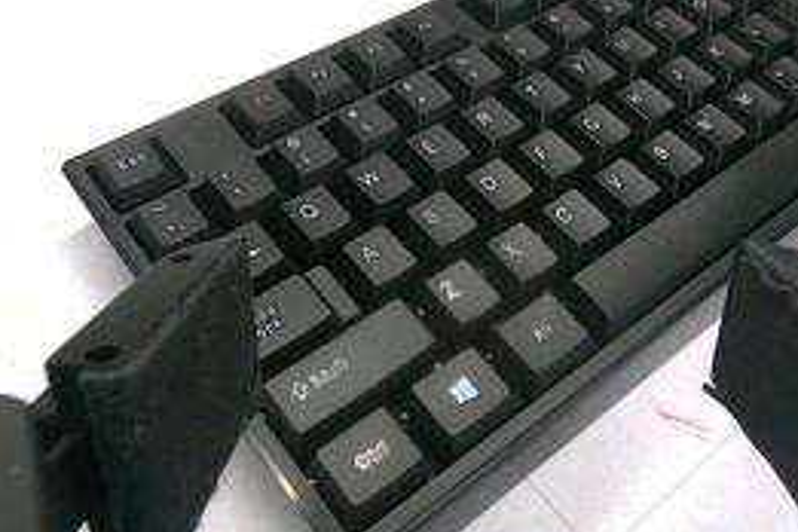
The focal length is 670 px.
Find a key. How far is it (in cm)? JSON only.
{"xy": [322, 392], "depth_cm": 13.8}
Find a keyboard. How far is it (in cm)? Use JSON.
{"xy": [490, 181], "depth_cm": 16.9}
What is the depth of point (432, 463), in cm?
13.7
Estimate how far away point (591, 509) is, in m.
0.148
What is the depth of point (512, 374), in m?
0.148
